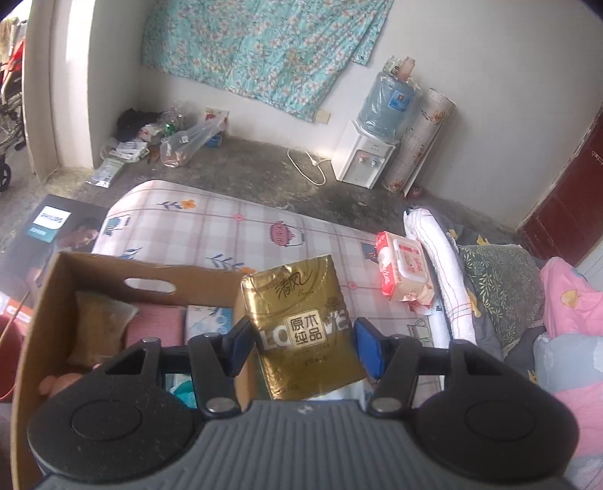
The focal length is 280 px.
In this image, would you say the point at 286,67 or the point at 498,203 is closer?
the point at 286,67

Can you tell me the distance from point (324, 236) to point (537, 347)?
67.3 centimetres

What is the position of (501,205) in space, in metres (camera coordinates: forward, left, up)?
(2.198, -1.884, 0.506)

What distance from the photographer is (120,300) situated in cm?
37.0

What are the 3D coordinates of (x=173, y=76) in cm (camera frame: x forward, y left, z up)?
(134.6, 82.3, 113.5)

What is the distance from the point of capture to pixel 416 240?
68.4 centimetres

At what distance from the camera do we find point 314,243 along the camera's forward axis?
618 mm

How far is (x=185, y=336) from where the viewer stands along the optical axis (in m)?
0.37

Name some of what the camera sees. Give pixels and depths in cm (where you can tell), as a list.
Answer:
- glossy gold tissue pack (305,332): 14.0 cm
- cardboard box (45,294)

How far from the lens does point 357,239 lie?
67.2cm

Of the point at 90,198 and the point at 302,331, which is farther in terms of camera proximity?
the point at 90,198

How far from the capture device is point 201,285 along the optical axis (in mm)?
376

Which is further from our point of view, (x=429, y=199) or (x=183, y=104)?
(x=429, y=199)

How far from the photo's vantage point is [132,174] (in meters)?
1.24

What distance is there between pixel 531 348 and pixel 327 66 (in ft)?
5.62

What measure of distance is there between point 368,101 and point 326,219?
0.77 metres

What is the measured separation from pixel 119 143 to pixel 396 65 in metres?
1.66

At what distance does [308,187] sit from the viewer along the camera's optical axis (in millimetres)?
1615
